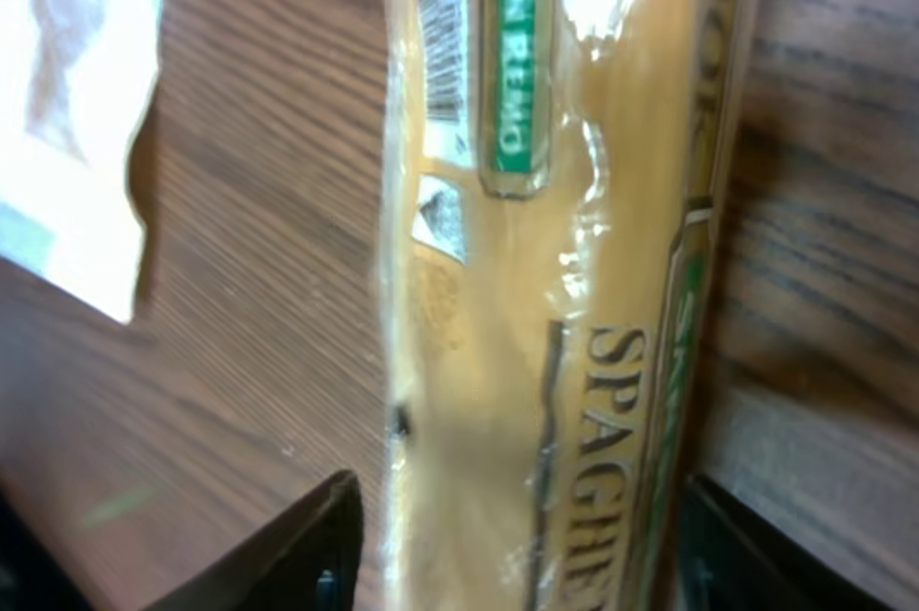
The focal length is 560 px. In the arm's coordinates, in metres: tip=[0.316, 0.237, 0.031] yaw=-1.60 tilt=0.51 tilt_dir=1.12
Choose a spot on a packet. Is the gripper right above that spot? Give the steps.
Packet: at (562, 127)
Spot straight below the gripper: (516, 503)
Gap right in the picture ≈ 0.006 m
Gap up in the picture ≈ 0.061 m
Picture right, in the arm's axes = (cos(yaw), sin(yaw)) = (cos(-1.60), sin(-1.60)) = (-0.029, -1.000)
Picture up, in the arm's axes = (-sin(yaw), cos(yaw)) = (1.000, -0.029)
Move = gap right × picture right + gap up × picture up = 0.006 × (-0.029, -1.000) + 0.061 × (1.000, -0.029) = (0.061, -0.008) m
New position = tip + move = (0.316, 0.237) + (0.061, -0.008) = (0.377, 0.229) m
Length of the move = √(0.061² + (-0.008)²) = 0.062 m
Lined up (within 0.02 m)? 0.062 ≥ 0.02, so no
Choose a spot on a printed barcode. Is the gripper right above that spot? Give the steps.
Printed barcode: at (447, 60)
Spot straight below the gripper: (516, 503)
Gap right in the picture ≈ -0.012 m
Gap up in the picture ≈ 0.072 m
Picture right, in the arm's axes = (cos(yaw), sin(yaw)) = (cos(-1.60), sin(-1.60)) = (-0.029, -1.000)
Picture up, in the arm's axes = (-sin(yaw), cos(yaw)) = (1.000, -0.029)
Move = gap right × picture right + gap up × picture up = -0.012 × (-0.029, -1.000) + 0.072 × (1.000, -0.029) = (0.072, 0.010) m
New position = tip + move = (0.316, 0.237) + (0.072, 0.010) = (0.388, 0.247) m
Length of the move = √(0.072² + 0.010²) = 0.073 m
Lined up (within 0.02 m)? 0.073 ≥ 0.02, so no
